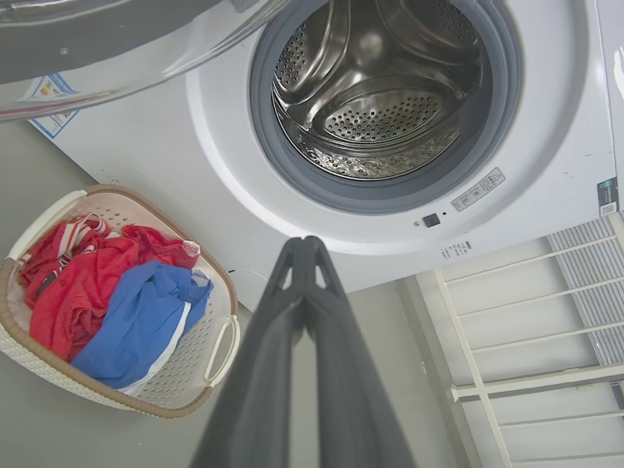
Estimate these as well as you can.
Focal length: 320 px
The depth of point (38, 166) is five hundred four millimetres.
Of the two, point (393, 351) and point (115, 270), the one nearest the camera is point (115, 270).
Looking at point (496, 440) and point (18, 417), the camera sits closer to point (18, 417).
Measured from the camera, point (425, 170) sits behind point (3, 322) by two hundred three millimetres.
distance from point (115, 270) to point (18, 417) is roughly two hundred fourteen millimetres
